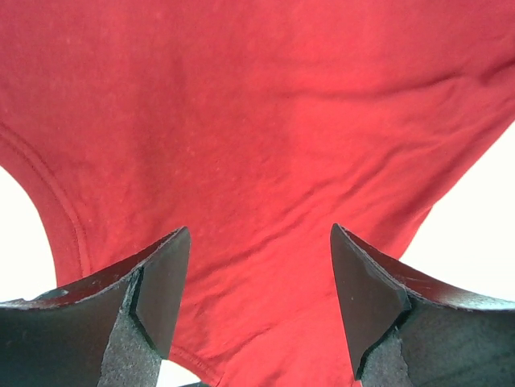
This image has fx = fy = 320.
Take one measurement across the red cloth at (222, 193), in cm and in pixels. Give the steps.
True size ≈ 42.4 cm
Endpoints: (29, 193), (443, 193)
Size in pixels = 443 - 29 = 414 px
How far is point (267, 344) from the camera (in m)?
0.335
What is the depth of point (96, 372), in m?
0.071
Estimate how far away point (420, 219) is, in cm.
38.2
